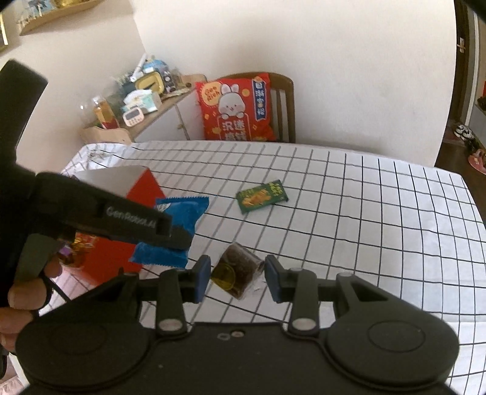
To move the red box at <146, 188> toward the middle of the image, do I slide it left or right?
right
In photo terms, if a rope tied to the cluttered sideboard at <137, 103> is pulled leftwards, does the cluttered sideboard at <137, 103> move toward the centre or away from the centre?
away from the centre
